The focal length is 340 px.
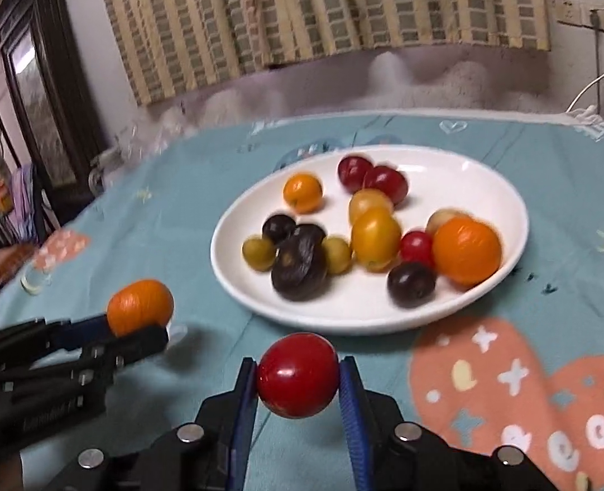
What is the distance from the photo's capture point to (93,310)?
29.3 cm

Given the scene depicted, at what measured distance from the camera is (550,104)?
0.77 m

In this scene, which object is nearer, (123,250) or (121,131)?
(123,250)

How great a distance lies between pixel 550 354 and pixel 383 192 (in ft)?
0.62

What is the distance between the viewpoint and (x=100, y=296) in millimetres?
312

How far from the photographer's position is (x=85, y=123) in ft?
4.34

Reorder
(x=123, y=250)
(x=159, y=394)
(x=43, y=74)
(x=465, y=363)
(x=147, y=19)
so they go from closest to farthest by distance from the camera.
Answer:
(x=465, y=363), (x=159, y=394), (x=123, y=250), (x=147, y=19), (x=43, y=74)

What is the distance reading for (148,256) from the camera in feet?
1.15

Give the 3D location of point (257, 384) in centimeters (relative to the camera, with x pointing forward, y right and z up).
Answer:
(10.6, -1.5, -4.6)

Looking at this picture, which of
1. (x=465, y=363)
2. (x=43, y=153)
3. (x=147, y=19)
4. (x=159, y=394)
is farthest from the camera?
(x=43, y=153)

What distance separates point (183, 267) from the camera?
317mm

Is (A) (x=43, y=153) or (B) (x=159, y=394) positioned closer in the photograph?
(B) (x=159, y=394)

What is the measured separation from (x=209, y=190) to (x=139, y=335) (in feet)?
1.04

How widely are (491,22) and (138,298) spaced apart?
924mm

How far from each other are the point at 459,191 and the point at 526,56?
84.5cm

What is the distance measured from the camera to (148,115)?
1339 millimetres

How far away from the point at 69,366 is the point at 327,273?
18.4 cm

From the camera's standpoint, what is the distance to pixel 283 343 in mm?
116

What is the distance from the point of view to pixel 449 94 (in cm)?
90.5

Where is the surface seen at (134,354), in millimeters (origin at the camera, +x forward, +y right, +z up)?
(158, -88, -55)

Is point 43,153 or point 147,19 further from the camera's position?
point 43,153

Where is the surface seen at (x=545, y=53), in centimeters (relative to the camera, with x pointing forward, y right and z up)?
(69.3, 70.2, 58.6)

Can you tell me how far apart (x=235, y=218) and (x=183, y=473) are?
0.27m
